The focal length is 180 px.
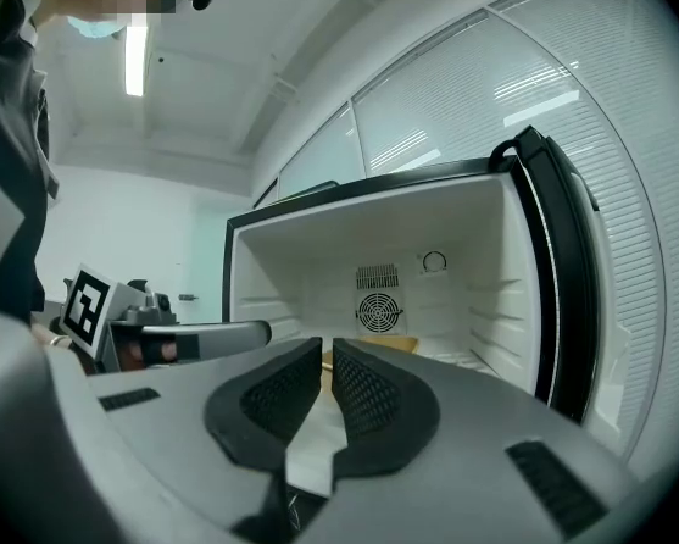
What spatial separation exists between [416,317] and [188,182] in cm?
298.9

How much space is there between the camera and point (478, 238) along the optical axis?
0.766 ft

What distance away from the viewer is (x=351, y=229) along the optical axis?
26.5 cm

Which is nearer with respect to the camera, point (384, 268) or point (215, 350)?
point (215, 350)

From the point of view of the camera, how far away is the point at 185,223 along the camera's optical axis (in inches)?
72.31

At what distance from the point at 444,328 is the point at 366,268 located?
0.200 m

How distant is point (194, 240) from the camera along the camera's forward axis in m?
1.894

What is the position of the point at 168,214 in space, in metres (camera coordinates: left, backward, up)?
(2.151, -1.700, 0.682)

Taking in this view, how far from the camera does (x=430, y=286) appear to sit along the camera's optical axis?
1.148 feet

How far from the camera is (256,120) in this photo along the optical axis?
1.979m

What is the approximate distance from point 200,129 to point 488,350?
369.4 cm

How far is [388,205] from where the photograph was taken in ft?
0.663

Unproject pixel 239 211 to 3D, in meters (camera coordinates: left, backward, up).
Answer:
(1.442, -2.333, 0.853)

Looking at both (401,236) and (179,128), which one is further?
(179,128)

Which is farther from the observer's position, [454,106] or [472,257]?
[454,106]

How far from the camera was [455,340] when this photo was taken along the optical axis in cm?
32.3

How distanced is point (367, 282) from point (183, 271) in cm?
236.1
